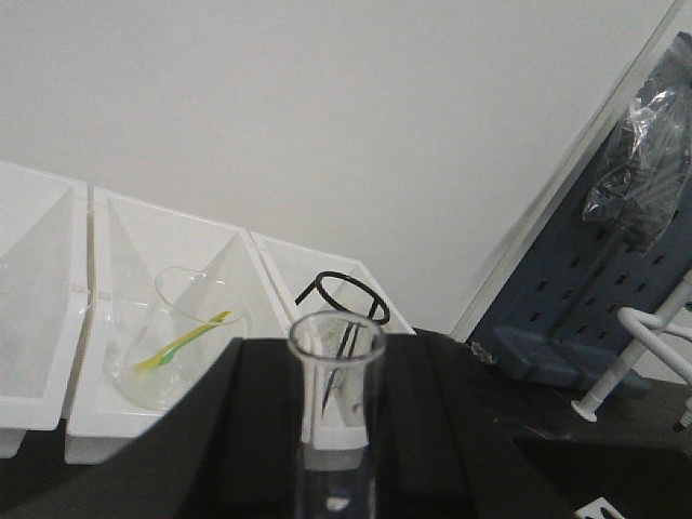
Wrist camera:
Question: Which is the far one, point (x=83, y=377) or point (x=631, y=423)?
Answer: point (x=631, y=423)

Question: what is distance of point (x=461, y=330) to the camera
Answer: around 881 mm

Question: How far apart, point to point, are point (x=204, y=314) and point (x=83, y=377)?
Answer: around 160 mm

